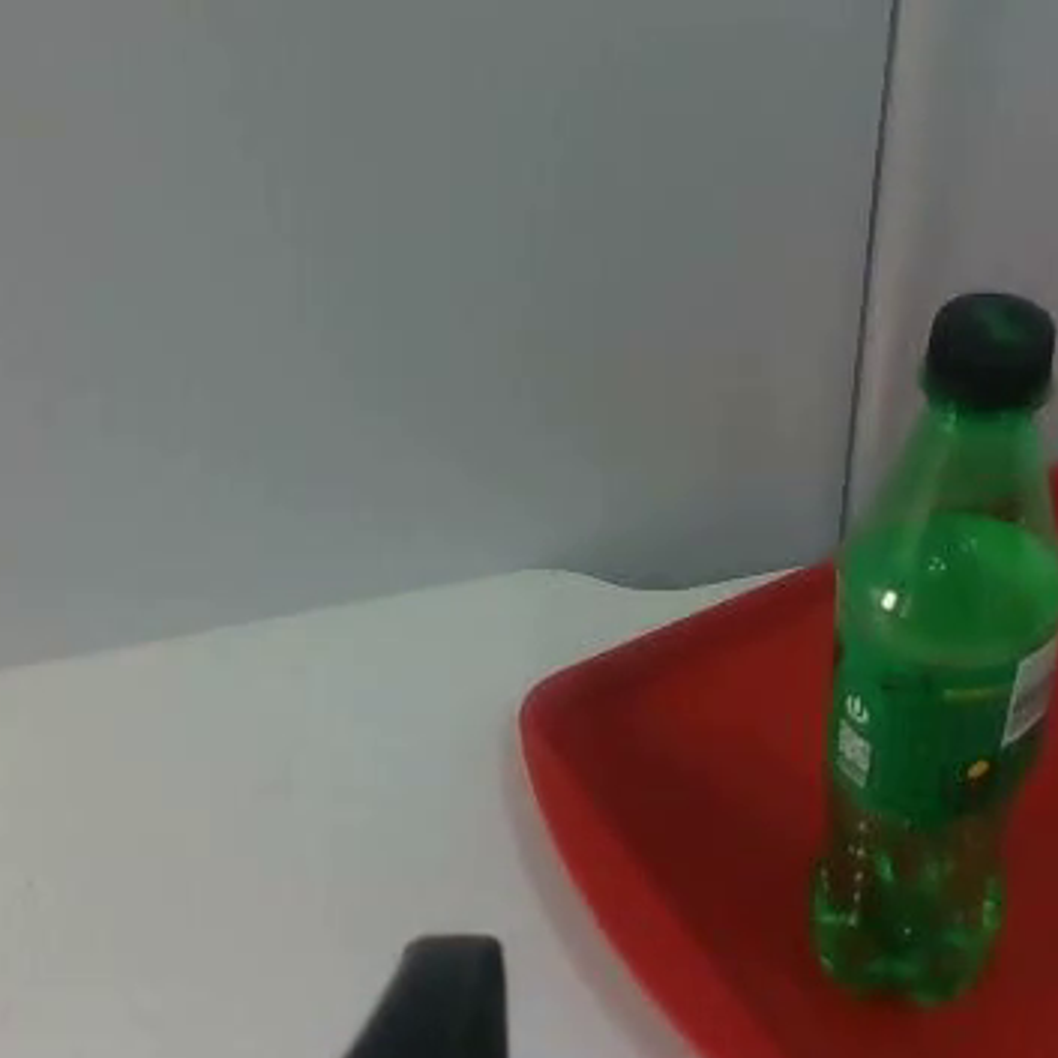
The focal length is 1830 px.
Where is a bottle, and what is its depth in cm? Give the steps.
Position in the image: (954, 567)
Opposite edges: (837, 621), (1054, 667)
Size in the image = √((1054 - 837)² + (667 - 621)²) = 222 px
True size ≈ 5.7 cm
Distance from the camera = focal length × true size / size in the image = 1830 × 5.7 / 222 = 47.0 cm
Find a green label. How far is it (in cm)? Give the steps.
Position in the image: (927, 744)
Opposite edges: (827, 738), (1040, 729)
Size in the image = √((1040 - 827)² + (738 - 729)²) = 213 px
True size ≈ 5.7 cm
Distance from the camera = focal length × true size / size in the image = 1830 × 5.7 / 213 = 49.0 cm
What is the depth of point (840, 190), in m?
0.65
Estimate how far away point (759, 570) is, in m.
0.77
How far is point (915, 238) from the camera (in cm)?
67.3
